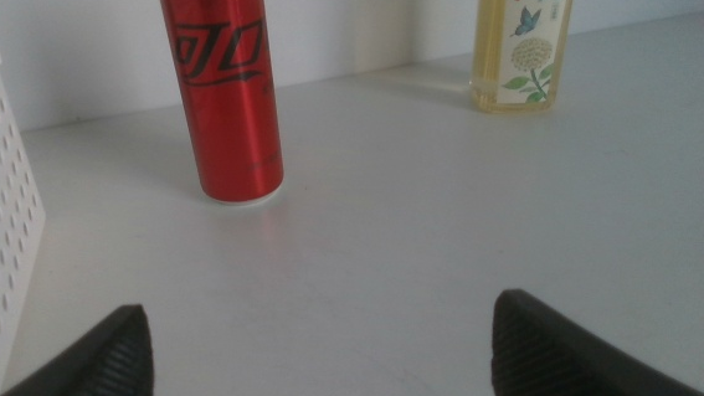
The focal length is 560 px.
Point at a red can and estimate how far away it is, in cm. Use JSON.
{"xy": [214, 8], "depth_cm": 28.3}
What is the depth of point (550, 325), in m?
0.097
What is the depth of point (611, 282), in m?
0.286
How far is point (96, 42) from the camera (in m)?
0.475
